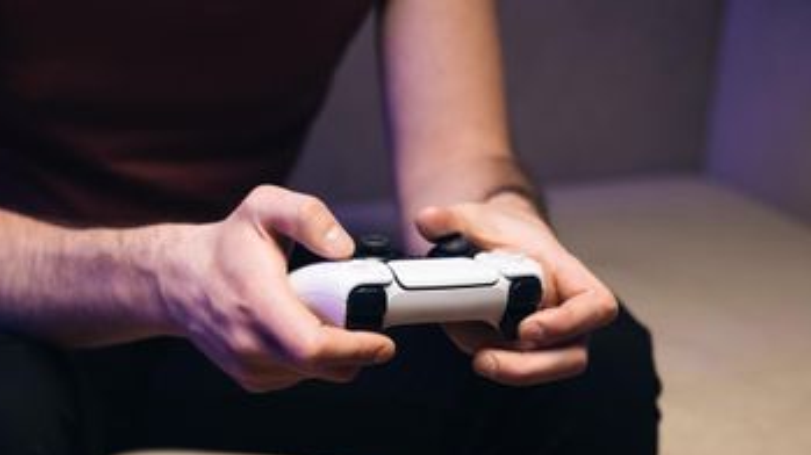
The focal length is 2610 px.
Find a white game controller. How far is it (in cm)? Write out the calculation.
Location: (424, 286)
Endpoints: (293, 286), (542, 286)
Apparent size = 542 - 293 = 249 px
Physical size ≈ 15.0 cm
Depth = focal length · physical size / apparent size = 2610 · 15.0 / 249 = 157.2 cm
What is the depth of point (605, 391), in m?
1.77
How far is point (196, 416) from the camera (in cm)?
188.5
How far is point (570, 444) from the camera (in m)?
1.75
